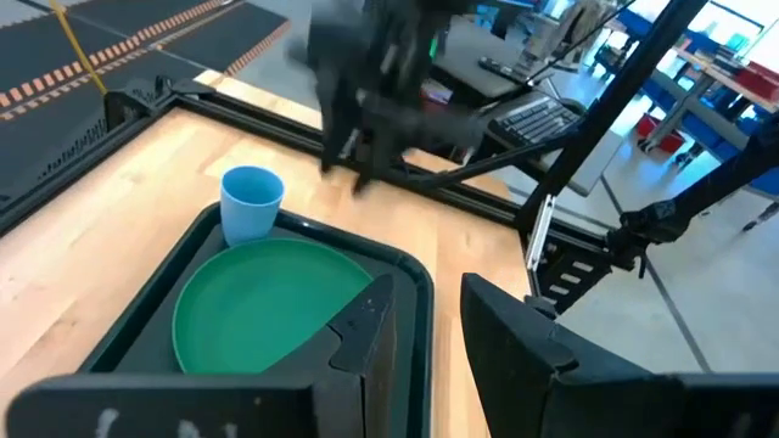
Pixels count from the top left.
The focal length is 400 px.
sideways alignment to the large round green plate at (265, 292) (cm; count right as positive): -17.6
Vertical direction from the gripper axis to the large round green plate in wrist view: down
tool tip to the large round green plate along axis (cm): 35.2
